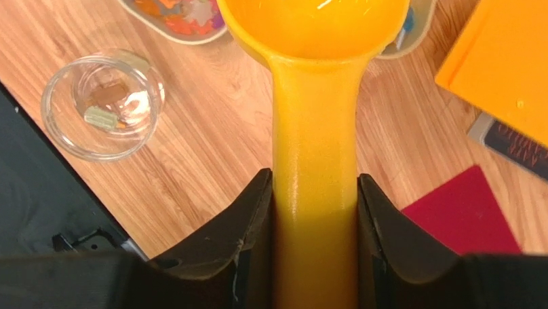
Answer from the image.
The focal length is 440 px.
(1) Is the separation between pixel x=334, y=246 and the camera under 0.2 m? Reply YES or NO.
Solution: YES
(2) Would you say pixel x=239, y=276 or pixel x=111, y=26 is farther from the camera?
Solution: pixel x=111, y=26
(3) What's the distance to pixel x=1, y=119 from the camera position? I need it in m. Leave out the unit.
Solution: 0.406
(4) checking depth order, pixel x=289, y=280 or pixel x=156, y=9 nearer the camera?
Solution: pixel x=289, y=280
(5) So how far away from us is pixel x=264, y=75 in this picture? I need it in m. Leave out the unit.
Solution: 0.412
(6) Distance, pixel x=111, y=26 to pixel x=239, y=276? I need it in m. Leave out the unit.
Solution: 0.363
